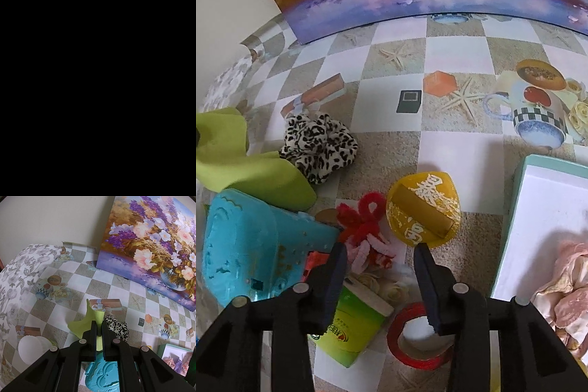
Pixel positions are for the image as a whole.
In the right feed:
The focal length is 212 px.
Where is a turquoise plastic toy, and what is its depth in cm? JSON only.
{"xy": [250, 243], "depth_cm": 9.3}
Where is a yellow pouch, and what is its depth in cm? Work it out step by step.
Location: (424, 213)
Edge pixels: (386, 217), (460, 205)
Span in the image = √((460 − 386)² + (217 − 205)²) = 75 px
True span ≈ 4.9 cm
Distance from the camera = focal length × true span / span in the image = 212 × 4.9 / 75 = 13.9 cm
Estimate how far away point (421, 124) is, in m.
0.165
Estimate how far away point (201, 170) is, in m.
0.111
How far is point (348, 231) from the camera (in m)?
0.152
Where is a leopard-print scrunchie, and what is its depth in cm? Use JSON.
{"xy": [319, 148], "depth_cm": 16.1}
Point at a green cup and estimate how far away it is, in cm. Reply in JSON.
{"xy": [350, 324], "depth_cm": 12.7}
